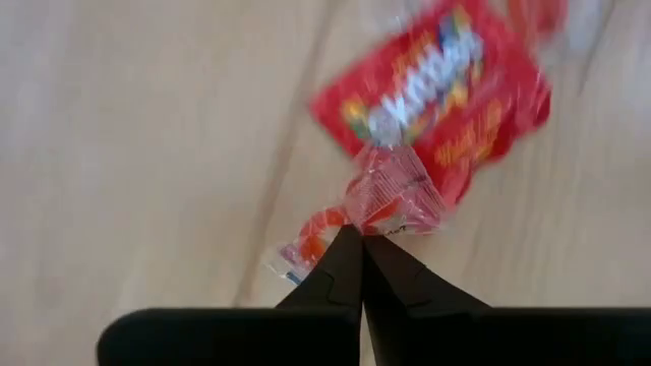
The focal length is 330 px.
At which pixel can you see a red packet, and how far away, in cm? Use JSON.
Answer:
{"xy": [447, 97], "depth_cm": 13.2}

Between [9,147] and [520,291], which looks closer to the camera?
[9,147]

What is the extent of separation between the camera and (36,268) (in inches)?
5.26

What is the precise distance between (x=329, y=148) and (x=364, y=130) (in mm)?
17

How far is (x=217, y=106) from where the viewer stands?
5.30 inches

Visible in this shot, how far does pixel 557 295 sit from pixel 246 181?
0.504 feet

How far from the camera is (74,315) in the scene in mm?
136

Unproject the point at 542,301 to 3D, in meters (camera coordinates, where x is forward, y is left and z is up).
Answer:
(0.154, -0.101, -0.054)

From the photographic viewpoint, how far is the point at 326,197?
142 millimetres

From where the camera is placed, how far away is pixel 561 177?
0.492 feet

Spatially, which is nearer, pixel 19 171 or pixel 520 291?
pixel 19 171

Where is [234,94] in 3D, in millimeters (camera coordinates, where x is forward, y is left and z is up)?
(135, 38, 38)

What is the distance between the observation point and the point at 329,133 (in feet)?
0.457

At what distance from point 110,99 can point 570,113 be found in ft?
0.649

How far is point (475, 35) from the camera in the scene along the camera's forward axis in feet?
0.430

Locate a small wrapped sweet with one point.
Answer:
(392, 198)

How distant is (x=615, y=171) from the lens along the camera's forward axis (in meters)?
0.152

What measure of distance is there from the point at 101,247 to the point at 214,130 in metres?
0.067
